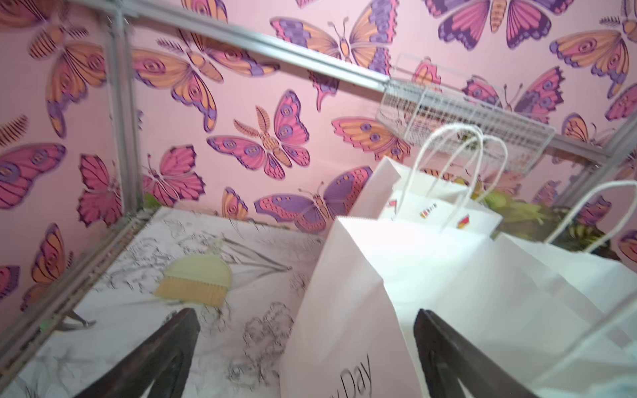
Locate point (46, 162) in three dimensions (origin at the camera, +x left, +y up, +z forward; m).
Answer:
(0.411, 0.051, 0.317)

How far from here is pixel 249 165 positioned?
55.8 cm

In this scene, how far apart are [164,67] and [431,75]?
57.4 centimetres

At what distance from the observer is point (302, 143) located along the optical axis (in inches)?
21.65

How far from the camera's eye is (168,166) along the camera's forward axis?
53.3cm

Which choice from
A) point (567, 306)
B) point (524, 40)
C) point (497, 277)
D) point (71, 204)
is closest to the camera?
point (567, 306)

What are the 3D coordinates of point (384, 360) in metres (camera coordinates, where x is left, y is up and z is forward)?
(-0.043, -0.100, 0.153)

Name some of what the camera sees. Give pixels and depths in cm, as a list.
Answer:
- tan hand brush [197, 276]: 42.1 cm

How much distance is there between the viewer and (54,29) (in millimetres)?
292

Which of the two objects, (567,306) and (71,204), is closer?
(567,306)

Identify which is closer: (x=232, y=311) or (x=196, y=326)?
(x=196, y=326)

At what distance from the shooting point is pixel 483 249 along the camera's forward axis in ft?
1.07

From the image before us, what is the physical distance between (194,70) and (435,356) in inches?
22.07

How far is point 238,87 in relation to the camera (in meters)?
0.47

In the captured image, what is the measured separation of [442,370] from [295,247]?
0.50m

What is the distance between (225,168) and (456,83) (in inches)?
22.85

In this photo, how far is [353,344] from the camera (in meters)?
0.19

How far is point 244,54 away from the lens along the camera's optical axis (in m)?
0.45
